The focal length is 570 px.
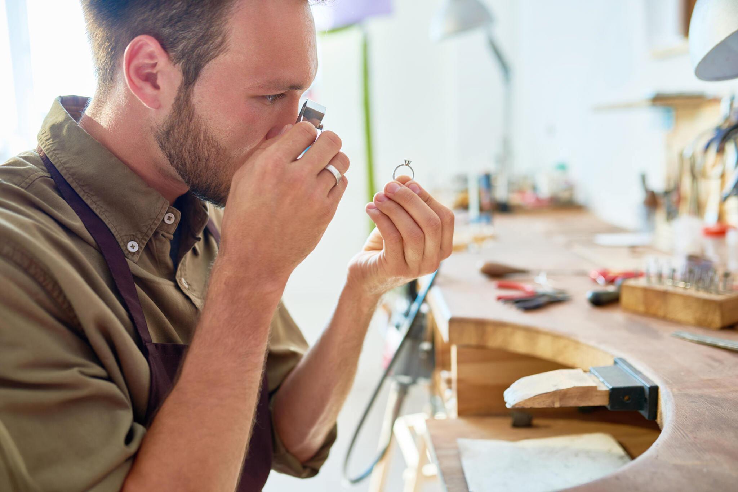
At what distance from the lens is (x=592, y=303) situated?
1.10 m

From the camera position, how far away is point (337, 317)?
1.05m

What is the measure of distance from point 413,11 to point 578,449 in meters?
4.45

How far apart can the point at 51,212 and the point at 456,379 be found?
2.34 ft

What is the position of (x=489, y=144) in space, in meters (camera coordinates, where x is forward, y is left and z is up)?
(4.39, -0.93, 0.79)

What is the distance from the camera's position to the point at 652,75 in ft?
7.55

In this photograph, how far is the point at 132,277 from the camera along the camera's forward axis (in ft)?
2.50

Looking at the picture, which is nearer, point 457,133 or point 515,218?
point 515,218

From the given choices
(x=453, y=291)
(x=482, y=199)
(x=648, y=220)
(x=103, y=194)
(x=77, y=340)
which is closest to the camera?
(x=77, y=340)

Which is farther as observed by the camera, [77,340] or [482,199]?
[482,199]

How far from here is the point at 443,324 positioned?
111cm

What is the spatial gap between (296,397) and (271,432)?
84 mm

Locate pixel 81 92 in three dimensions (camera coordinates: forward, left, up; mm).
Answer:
(2699, 1369, 730)

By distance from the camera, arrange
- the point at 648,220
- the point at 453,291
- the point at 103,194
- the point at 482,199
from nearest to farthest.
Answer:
the point at 103,194 < the point at 453,291 < the point at 648,220 < the point at 482,199

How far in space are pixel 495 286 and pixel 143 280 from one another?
0.80 metres

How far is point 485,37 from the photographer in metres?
3.98

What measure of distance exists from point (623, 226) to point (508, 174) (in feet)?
3.89

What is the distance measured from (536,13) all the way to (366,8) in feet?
4.03

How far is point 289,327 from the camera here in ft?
3.73

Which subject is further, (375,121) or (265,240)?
(375,121)

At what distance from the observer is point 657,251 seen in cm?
171

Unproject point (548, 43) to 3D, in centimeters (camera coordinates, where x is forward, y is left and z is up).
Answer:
(374, -118, 133)

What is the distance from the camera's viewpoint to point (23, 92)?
2936 millimetres
